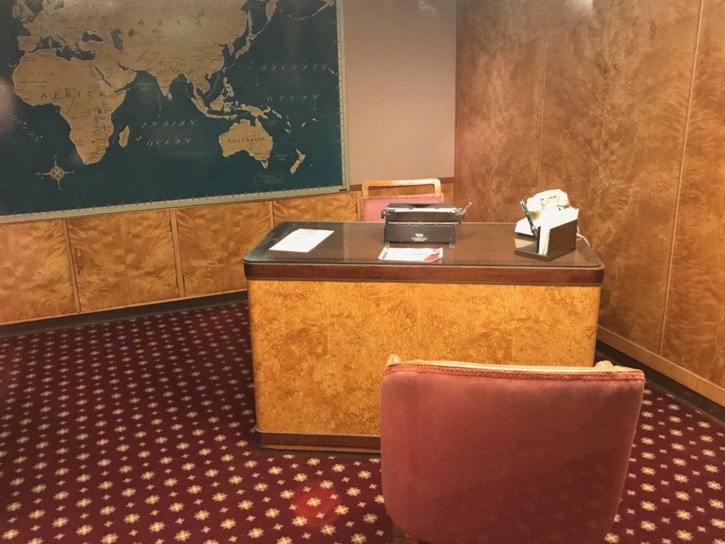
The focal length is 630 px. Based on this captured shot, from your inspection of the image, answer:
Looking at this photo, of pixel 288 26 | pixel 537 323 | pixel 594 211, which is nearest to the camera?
pixel 537 323

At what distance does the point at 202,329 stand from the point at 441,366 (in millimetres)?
3184

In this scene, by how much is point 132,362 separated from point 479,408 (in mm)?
2961

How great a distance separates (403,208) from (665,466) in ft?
5.19

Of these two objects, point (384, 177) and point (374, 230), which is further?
point (384, 177)

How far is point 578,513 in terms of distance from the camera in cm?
153

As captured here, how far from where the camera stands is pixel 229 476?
2691 millimetres

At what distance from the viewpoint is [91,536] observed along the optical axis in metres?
2.35

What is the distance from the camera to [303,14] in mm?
4578

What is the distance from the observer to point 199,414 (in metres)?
3.22

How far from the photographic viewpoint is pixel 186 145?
4531 millimetres

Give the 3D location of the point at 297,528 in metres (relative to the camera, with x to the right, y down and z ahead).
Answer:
(-0.24, 0.96, 2.35)

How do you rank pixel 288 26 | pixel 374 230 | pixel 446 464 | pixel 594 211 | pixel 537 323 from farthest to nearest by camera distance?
pixel 288 26, pixel 594 211, pixel 374 230, pixel 537 323, pixel 446 464

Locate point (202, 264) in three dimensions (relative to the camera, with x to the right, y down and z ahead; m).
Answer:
(-1.19, -0.06, 4.71)

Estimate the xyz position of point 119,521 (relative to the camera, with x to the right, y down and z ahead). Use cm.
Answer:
(-94, 96, 242)

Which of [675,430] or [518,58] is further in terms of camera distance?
[518,58]

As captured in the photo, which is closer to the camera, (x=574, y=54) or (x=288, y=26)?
(x=574, y=54)

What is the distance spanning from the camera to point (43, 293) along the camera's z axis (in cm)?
437

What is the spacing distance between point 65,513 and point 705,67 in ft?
11.0

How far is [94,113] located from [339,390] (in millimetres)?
2799

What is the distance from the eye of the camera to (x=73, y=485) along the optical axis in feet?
8.74

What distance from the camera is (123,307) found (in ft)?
15.0

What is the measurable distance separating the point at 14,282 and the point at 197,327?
1.26 m
